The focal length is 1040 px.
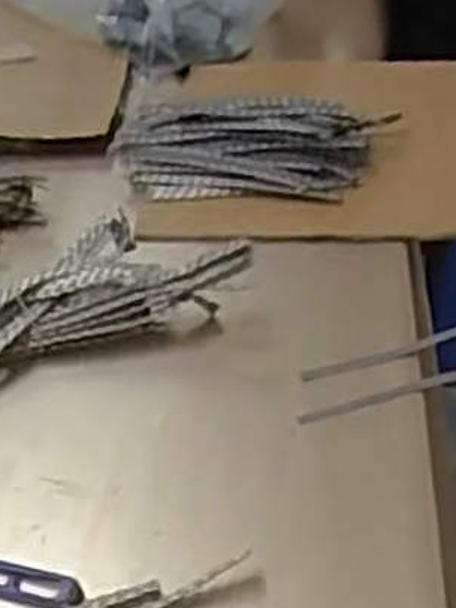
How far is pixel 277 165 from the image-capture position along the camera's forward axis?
82.9 centimetres

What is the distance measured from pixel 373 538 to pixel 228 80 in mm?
544

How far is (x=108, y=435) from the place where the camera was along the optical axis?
63.9 cm

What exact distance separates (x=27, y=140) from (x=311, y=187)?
0.25 m

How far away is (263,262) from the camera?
0.78m

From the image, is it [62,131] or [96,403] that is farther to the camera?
[62,131]

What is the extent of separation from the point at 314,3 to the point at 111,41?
33.9cm

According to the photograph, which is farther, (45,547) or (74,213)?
(74,213)

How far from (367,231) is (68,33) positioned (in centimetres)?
41.0

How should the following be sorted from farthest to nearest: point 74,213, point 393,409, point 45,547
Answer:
point 74,213 > point 393,409 > point 45,547

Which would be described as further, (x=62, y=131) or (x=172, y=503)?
(x=62, y=131)

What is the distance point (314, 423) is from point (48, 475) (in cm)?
16.5

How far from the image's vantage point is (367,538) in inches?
22.90

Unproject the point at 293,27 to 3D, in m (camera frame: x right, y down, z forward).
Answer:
(0.078, -0.325, 1.285)

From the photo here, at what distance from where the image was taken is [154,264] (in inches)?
29.05

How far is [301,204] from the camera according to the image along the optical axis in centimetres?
81.1

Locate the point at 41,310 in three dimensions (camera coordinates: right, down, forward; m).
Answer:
(-0.125, 0.005, 0.700)

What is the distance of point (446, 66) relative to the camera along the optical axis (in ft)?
3.15

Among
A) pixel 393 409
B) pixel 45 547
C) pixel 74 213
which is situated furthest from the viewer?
pixel 74 213

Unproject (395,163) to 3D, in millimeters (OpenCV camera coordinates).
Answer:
(132, -109, 838)

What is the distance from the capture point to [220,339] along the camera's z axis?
2.291 feet

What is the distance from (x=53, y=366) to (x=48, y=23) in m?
0.48

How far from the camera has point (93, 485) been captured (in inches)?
23.99
